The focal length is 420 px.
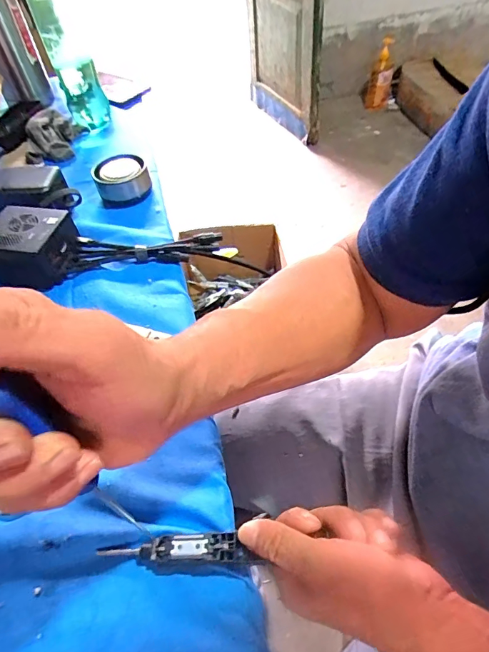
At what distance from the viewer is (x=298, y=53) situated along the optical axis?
1.65 meters

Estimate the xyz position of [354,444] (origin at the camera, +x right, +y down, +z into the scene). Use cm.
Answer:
(10.8, 11.8, 40.1)

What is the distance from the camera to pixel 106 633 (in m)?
0.24

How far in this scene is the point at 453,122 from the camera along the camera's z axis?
250 millimetres

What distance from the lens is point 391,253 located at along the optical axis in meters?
0.29

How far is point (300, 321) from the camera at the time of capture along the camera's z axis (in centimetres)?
27.5

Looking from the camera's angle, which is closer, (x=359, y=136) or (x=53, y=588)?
(x=53, y=588)

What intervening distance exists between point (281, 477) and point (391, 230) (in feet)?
0.92

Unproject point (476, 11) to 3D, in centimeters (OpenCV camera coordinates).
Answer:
(97.3, -130.1, 186.1)

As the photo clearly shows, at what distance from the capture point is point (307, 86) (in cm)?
162.3

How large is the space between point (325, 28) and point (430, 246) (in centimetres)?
175.0

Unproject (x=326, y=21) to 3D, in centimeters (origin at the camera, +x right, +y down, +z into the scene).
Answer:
(30.1, -109.3, 162.8)

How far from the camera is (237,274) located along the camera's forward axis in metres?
1.27

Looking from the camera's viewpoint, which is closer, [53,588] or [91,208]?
[53,588]

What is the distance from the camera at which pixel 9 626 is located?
0.821ft

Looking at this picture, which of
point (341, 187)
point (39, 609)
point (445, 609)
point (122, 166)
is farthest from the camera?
point (341, 187)

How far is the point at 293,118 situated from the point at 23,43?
4.187ft

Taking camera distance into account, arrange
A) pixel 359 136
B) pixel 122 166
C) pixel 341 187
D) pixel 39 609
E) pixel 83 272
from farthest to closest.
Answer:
pixel 359 136
pixel 341 187
pixel 122 166
pixel 83 272
pixel 39 609

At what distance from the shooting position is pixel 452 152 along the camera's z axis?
0.804 feet

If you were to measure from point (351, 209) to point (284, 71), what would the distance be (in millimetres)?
604

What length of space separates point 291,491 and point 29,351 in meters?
0.37

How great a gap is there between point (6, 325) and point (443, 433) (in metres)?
0.30

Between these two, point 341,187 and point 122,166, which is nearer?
point 122,166
